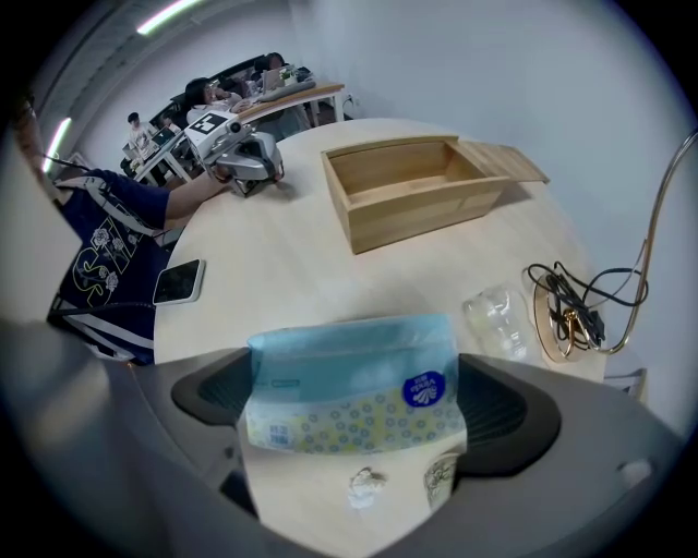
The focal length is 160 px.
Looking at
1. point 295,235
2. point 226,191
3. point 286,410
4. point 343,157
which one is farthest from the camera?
point 226,191

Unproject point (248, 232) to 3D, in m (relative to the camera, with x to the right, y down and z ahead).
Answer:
(-0.175, -0.072, 0.247)

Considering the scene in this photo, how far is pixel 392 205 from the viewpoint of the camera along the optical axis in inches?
5.75

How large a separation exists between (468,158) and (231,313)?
0.401 metres

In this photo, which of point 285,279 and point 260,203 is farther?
point 260,203

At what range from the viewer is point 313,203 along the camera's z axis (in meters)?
0.257

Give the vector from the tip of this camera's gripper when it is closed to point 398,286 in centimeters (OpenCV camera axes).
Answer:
(6.4, -4.0, 8.8)

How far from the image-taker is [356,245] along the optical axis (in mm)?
194

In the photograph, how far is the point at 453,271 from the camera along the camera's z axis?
195 mm

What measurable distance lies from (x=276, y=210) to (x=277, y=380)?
0.267 metres

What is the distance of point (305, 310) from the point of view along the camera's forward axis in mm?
192

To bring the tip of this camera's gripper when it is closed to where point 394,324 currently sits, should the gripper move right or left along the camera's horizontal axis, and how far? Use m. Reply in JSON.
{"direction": "right", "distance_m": 0.027}

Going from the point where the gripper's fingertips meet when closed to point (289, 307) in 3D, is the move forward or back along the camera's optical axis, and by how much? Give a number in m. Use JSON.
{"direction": "forward", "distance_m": 0.087}

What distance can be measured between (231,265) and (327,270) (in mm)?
158

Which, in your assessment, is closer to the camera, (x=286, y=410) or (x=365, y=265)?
(x=286, y=410)

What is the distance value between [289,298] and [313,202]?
0.536 feet

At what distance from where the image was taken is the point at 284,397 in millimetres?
67

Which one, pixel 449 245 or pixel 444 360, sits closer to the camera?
pixel 444 360

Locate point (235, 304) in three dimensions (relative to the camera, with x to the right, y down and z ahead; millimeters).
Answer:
(-163, 41, 200)

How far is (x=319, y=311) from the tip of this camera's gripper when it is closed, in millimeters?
90

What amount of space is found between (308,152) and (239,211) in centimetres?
21.2

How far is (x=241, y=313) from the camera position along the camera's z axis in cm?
19.5

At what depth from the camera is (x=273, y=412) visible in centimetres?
6.5

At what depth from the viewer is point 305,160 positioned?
0.313 meters

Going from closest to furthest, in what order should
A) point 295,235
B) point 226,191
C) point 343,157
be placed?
point 343,157
point 295,235
point 226,191

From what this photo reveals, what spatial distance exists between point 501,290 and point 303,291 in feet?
0.860

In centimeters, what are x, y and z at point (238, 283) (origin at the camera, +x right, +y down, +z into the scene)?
(-16.5, 1.3, 21.2)
